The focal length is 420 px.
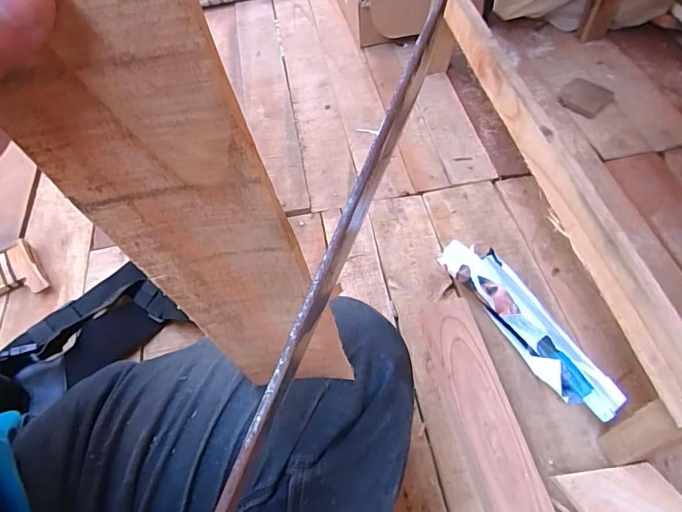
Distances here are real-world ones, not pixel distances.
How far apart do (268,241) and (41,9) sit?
0.362 feet

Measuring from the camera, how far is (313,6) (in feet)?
3.38

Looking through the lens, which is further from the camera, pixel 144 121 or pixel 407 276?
pixel 407 276

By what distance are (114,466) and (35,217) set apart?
56.3 cm

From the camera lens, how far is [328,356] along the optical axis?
0.27m

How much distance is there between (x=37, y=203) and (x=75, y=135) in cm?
71.1

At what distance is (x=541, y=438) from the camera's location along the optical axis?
0.48 metres

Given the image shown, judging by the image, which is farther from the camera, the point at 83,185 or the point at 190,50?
the point at 83,185

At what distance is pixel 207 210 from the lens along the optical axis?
17.6cm

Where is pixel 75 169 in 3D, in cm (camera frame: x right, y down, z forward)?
(-9.7, -3.1, 15.4)

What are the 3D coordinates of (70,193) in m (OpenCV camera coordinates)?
(-0.103, -0.024, 0.161)

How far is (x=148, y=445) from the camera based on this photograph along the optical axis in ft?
1.00

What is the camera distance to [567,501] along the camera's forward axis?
1.455 feet

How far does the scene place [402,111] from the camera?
0.21m

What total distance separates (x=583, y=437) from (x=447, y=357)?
0.17 meters

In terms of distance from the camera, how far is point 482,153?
28.70 inches

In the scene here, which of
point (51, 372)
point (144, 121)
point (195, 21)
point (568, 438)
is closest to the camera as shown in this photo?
point (195, 21)

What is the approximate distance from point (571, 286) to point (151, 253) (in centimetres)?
57.4

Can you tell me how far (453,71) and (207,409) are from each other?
794 mm

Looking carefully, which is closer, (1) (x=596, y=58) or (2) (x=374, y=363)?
(2) (x=374, y=363)

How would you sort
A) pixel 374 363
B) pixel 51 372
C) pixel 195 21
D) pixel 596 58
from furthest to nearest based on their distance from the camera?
pixel 596 58
pixel 51 372
pixel 374 363
pixel 195 21

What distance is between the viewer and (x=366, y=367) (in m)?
0.30

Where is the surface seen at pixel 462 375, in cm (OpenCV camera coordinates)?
(14.2, 13.9, 49.6)
